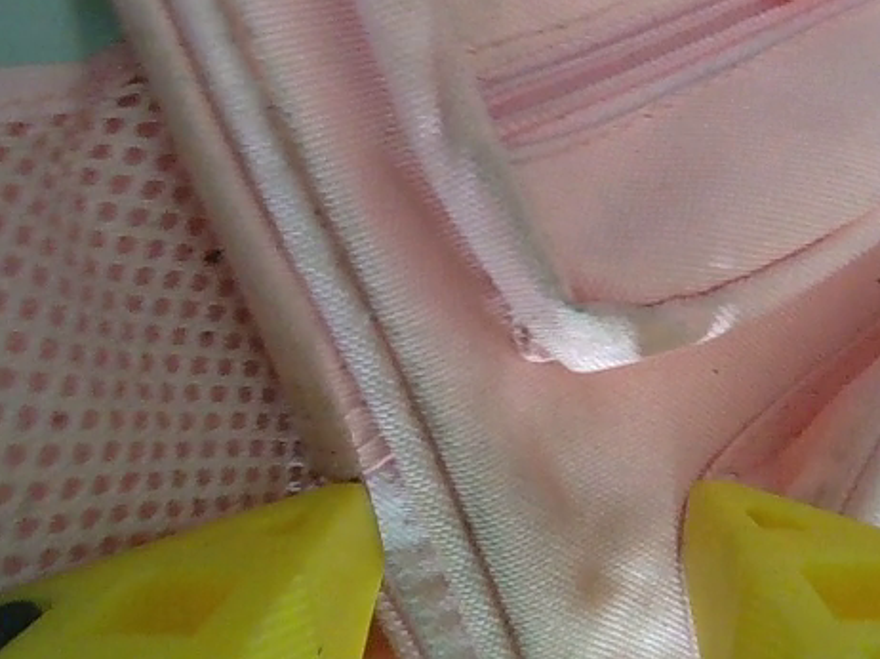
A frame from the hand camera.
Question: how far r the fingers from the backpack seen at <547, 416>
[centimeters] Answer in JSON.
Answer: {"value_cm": 1.3}

